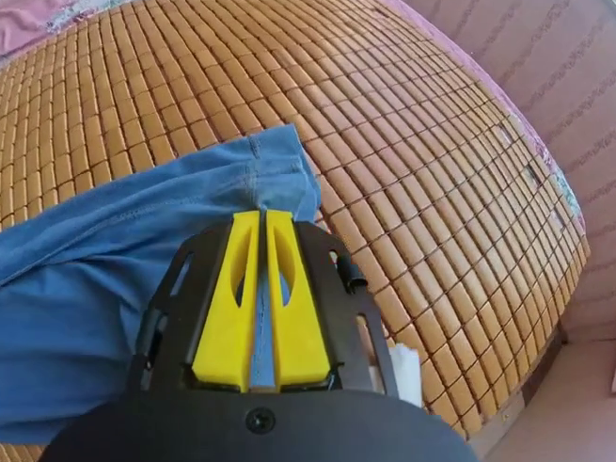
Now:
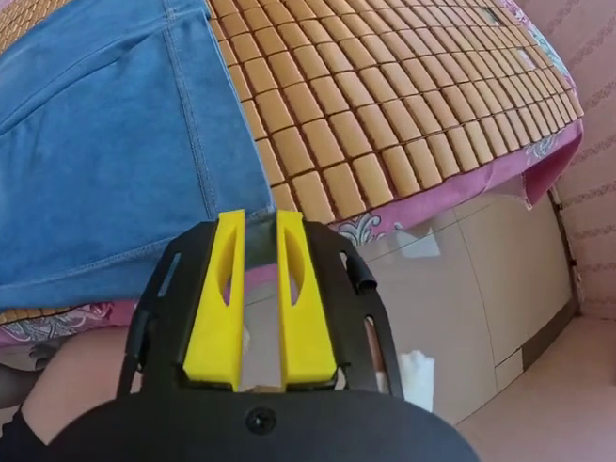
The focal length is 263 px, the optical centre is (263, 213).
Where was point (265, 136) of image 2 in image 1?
hidden
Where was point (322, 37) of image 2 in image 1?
[434, 289]
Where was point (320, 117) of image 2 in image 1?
[442, 390]
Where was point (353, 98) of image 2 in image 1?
[462, 360]
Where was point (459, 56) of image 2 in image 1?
[522, 262]
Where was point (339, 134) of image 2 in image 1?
[454, 399]
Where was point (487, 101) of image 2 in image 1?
[538, 302]
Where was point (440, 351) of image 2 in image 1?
hidden
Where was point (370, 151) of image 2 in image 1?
[472, 402]
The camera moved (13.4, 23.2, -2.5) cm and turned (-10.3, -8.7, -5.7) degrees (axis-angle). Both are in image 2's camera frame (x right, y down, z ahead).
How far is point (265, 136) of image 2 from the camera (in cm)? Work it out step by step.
In image 1: hidden, so can't triangulate
Depth ~ 21.0 cm
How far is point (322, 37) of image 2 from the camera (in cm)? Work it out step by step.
In image 1: (434, 289)
Lens distortion: too large to triangulate
Depth ~ 22.9 cm
